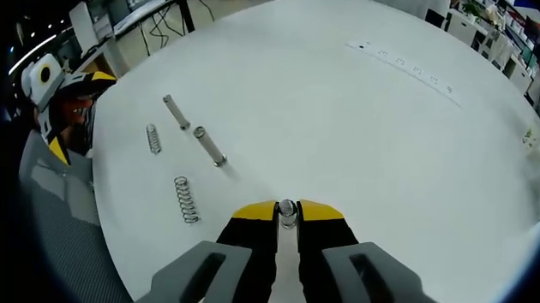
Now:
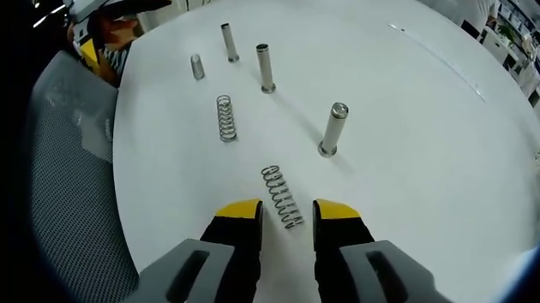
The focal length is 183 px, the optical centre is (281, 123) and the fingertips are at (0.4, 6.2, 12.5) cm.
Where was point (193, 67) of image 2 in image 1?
[149, 138]
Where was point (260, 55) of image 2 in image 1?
[200, 140]
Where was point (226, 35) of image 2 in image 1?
[171, 106]
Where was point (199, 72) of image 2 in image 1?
[155, 145]
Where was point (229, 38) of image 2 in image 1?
[175, 109]
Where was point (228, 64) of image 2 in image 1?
[181, 131]
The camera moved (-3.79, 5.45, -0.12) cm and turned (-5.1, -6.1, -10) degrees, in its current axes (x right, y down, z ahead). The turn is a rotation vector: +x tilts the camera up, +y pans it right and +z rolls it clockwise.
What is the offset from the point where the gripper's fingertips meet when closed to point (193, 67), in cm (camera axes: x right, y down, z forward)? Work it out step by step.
Same point in image 1: (149, 138)
Lens distortion: too large to triangulate
Depth ≈ 23.7 cm
Right of the camera ≈ -13.0 cm
Down from the camera ≈ -8.3 cm
From the fingertips = (right, down, depth) - fingertips = (-13.0, -8.3, 23.7) - (0.4, 6.2, 12.5) = (-13.4, -14.5, 11.2) cm
If I closed now, would that point be between the fingertips? no
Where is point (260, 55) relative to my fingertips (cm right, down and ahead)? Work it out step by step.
Same point in image 1: (200, 140)
Lens distortion: too large to triangulate
Depth ≈ 16.5 cm
Right of the camera ≈ -2.0 cm
Down from the camera ≈ -6.6 cm
From the fingertips = (right, down, depth) - fingertips = (-2.0, -6.6, 16.5) - (0.4, 6.2, 12.5) = (-2.4, -12.8, 4.0) cm
If I closed now, would that point be between the fingertips? no
